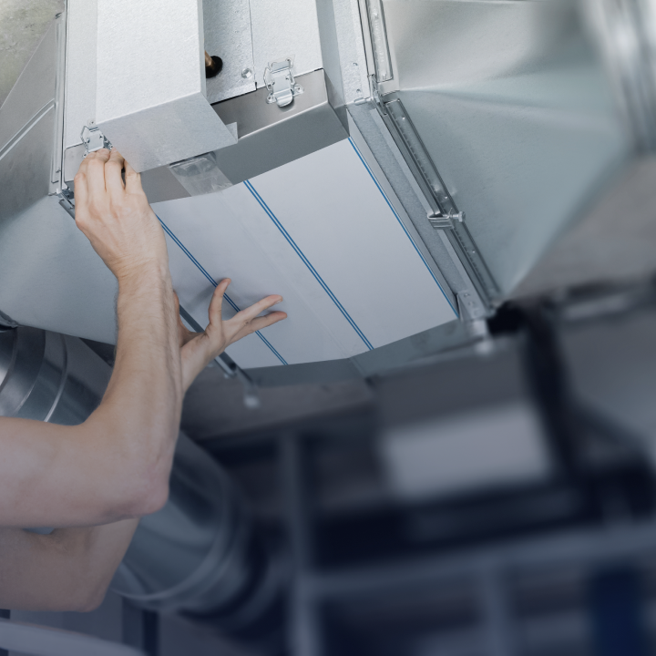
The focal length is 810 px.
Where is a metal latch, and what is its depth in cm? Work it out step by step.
Position in the image: (281, 82)
Edges: (279, 62), (283, 106)
Span in pixels = √((283 − 279)² + (106 − 62)²) = 44 px
Physical span ≈ 5.2 cm
Depth = focal length × physical span ÷ span in pixels = 810 × 5.2 ÷ 44 = 95.7 cm
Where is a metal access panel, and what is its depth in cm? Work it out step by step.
Position in the image: (309, 259)
Edges: (164, 226), (454, 297)
Span in pixels = √((454 − 164)² + (297 − 226)²) = 299 px
Physical span ≈ 41.8 cm
Depth = focal length × physical span ÷ span in pixels = 810 × 41.8 ÷ 299 = 113.2 cm
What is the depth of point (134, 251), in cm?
101.2
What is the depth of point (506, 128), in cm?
97.7
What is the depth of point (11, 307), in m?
1.191
